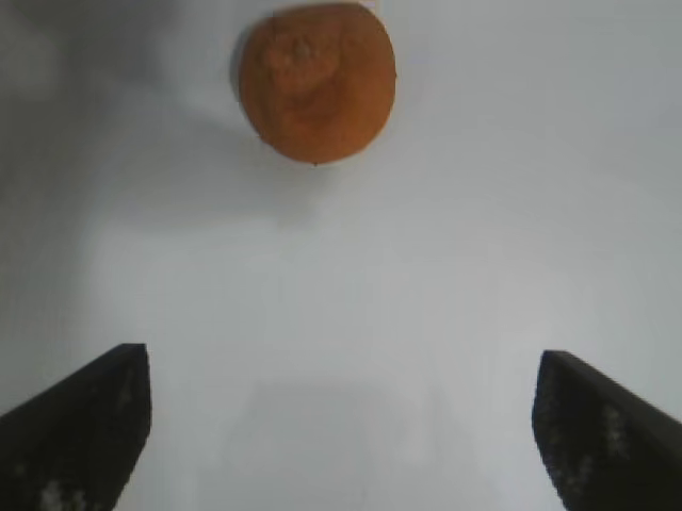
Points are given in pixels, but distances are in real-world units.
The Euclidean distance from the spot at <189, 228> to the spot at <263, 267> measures 0.045 m.
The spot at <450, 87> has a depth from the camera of 0.285 m.
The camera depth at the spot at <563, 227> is 0.287 m.
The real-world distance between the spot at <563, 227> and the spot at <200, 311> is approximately 0.197 m.
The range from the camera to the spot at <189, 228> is 0.292 m.
